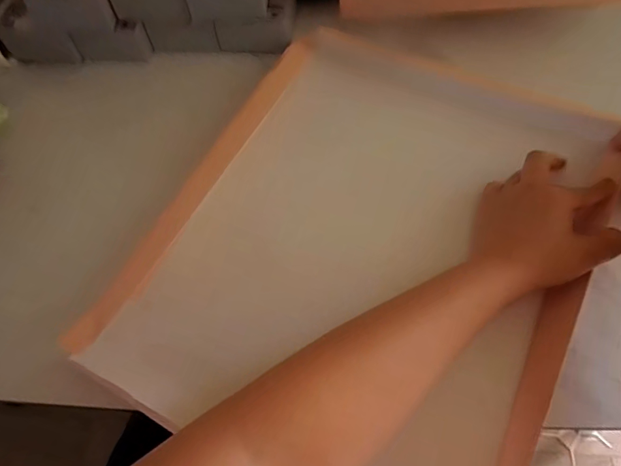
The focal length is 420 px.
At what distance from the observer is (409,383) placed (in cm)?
25.3

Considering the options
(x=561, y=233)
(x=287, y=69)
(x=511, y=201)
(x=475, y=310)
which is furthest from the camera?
(x=287, y=69)

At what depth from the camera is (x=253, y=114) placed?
16.73 inches

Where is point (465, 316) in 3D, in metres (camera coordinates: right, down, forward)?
(0.105, 0.056, 0.286)

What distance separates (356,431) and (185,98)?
1.426 feet

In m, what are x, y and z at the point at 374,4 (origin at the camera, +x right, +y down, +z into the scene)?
(0.072, -0.256, 0.470)

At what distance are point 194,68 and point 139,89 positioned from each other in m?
0.07

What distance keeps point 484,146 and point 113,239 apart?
0.42 metres

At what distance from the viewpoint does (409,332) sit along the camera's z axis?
0.837ft

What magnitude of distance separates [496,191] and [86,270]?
0.42 metres

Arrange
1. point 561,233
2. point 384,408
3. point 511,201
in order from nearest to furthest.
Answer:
point 384,408 < point 561,233 < point 511,201

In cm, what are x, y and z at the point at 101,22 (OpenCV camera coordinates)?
(-23.1, -23.2, 45.7)

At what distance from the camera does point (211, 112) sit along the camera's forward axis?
517 mm

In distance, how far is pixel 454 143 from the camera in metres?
0.48

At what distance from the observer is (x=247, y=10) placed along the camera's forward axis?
1.516ft

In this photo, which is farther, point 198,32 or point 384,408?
point 198,32

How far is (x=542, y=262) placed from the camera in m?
0.31

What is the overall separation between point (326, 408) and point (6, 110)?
0.47m

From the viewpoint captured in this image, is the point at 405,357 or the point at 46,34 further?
the point at 46,34

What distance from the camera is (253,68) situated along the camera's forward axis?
51.7 centimetres

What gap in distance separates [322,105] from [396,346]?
0.30 metres

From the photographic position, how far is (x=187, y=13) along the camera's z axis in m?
0.47

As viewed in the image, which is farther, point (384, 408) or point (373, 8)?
point (373, 8)
